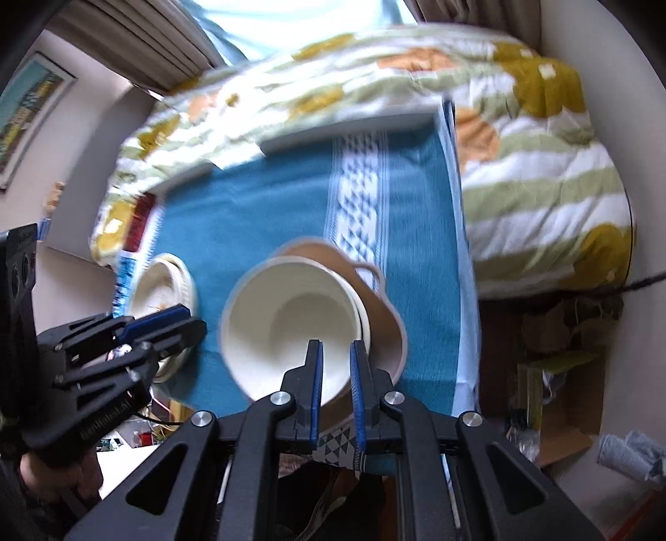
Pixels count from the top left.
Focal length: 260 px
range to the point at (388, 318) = 173mm
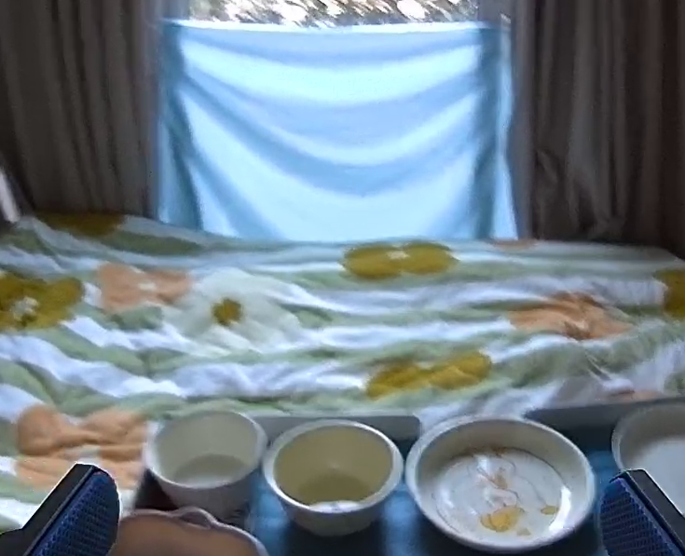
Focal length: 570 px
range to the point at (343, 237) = 1704mm
